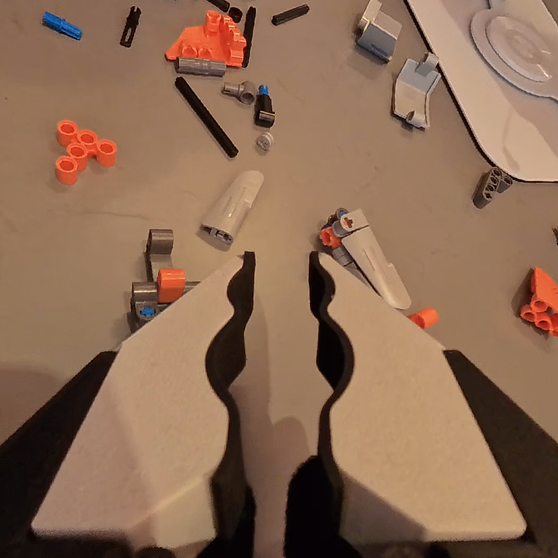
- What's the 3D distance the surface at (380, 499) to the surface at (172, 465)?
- Straight line: 0.031 metres.
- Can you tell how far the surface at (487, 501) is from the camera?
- Estimated at 0.065 metres.
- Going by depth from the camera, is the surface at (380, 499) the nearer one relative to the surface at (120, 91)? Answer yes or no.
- Yes
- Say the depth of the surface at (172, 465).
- I'd say 0.070 metres.
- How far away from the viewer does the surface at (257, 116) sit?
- Somewhere near 0.241 metres.
